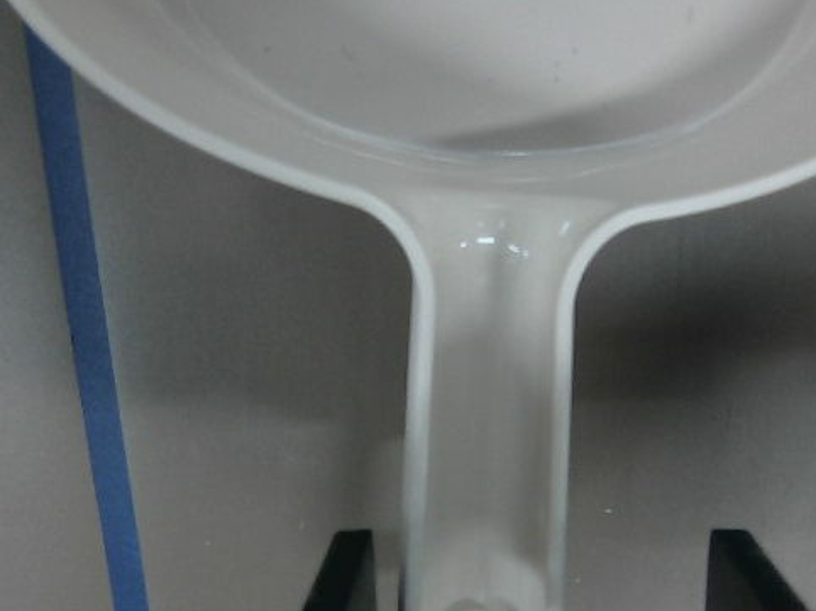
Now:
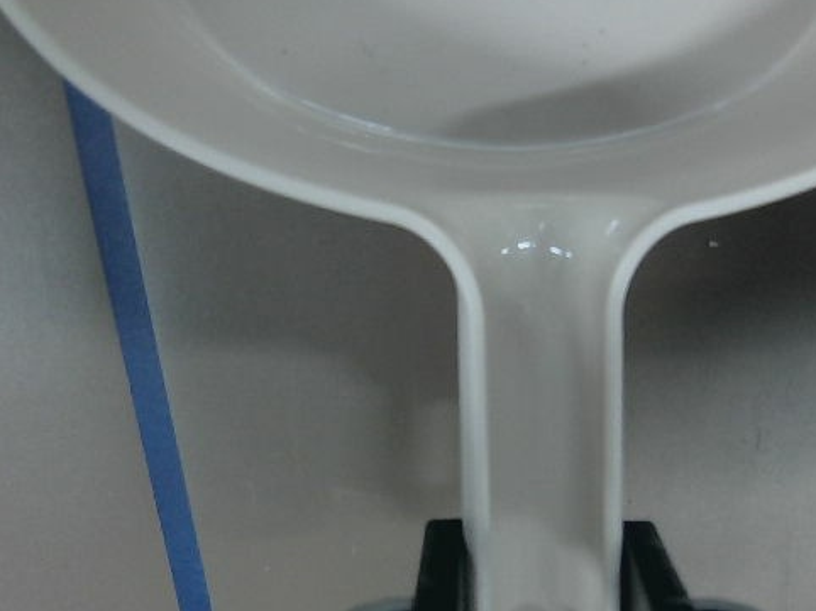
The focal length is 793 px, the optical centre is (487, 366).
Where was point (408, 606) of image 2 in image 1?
on the gripper
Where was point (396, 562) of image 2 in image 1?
hidden
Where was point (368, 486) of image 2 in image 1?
[317, 458]
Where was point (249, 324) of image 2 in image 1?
[196, 276]
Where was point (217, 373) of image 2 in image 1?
[160, 328]
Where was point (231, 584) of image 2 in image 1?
[166, 565]
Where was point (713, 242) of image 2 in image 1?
hidden
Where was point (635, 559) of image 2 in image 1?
on the gripper
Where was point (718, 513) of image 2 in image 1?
[688, 497]
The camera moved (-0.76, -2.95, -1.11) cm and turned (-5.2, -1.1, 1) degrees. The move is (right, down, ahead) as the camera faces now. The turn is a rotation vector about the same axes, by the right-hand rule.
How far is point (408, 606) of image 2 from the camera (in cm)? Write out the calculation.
In image 1: it moves with the camera, so can't triangulate
Depth ≈ 11.9 cm
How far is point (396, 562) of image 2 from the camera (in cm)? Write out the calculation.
In image 1: hidden, so can't triangulate
Depth ≈ 24.5 cm
